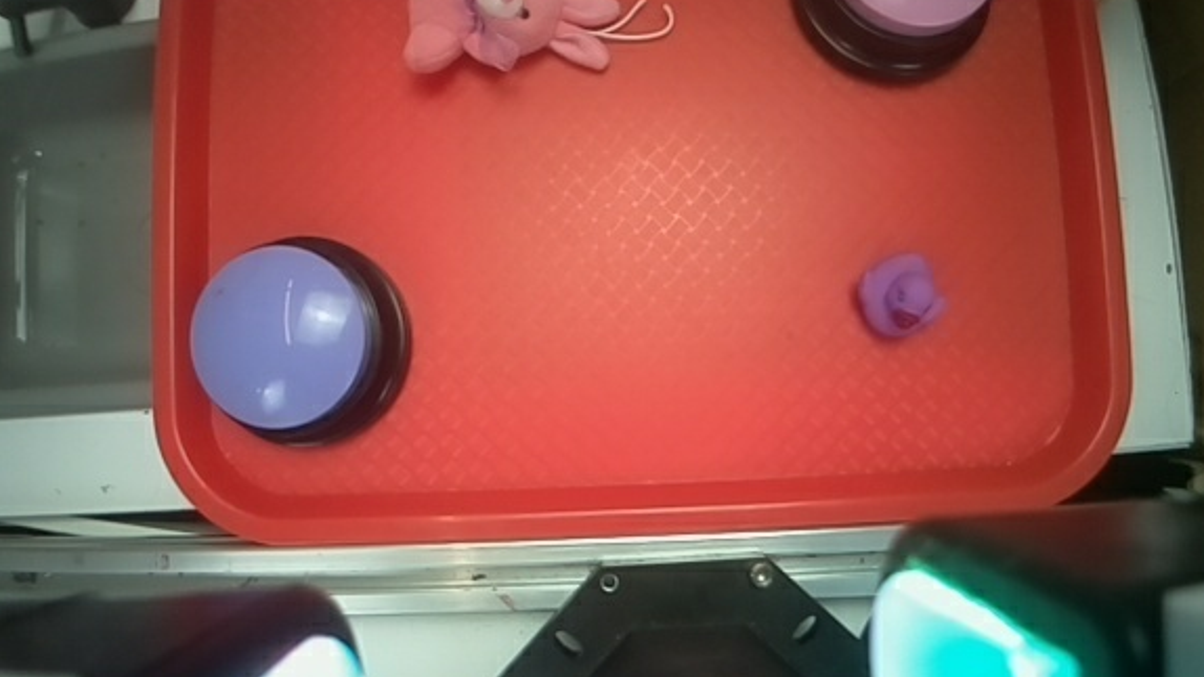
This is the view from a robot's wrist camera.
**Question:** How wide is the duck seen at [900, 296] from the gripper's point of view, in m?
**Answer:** About 0.034 m.

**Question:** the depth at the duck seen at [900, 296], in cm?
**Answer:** About 30.2 cm.

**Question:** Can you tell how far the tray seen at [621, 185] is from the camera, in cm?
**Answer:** About 32.1 cm.

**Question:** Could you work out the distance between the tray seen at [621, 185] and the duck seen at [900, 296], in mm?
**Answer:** About 135 mm.

